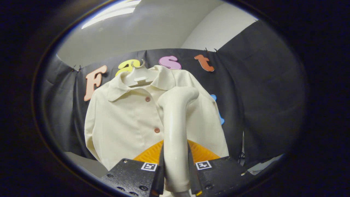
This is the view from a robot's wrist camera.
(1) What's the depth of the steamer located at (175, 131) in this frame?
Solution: Around 4.4 inches.
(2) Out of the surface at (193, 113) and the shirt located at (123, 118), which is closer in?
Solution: The shirt located at (123, 118) sits closer.
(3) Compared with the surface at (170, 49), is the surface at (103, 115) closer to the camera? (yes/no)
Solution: Yes
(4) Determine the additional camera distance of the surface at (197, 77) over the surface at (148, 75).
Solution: It's 19.6 inches deeper.
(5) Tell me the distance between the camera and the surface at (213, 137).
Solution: Maybe 8.7 inches.
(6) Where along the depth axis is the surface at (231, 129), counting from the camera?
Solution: 23.8 inches, roughly.
